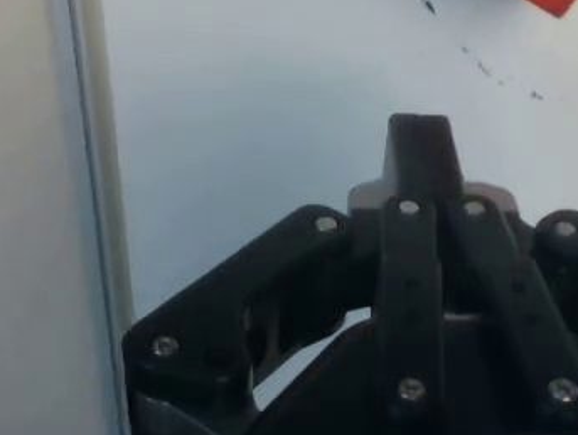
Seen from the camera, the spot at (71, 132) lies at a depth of 15 in.
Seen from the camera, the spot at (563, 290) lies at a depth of 7 in.
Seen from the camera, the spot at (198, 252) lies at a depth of 16 in.
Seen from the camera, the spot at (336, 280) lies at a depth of 7 in.
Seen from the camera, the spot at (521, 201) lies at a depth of 14 in.
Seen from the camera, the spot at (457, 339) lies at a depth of 6 in.
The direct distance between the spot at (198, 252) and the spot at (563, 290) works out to 9 in.
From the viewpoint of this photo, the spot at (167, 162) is 15 in away.
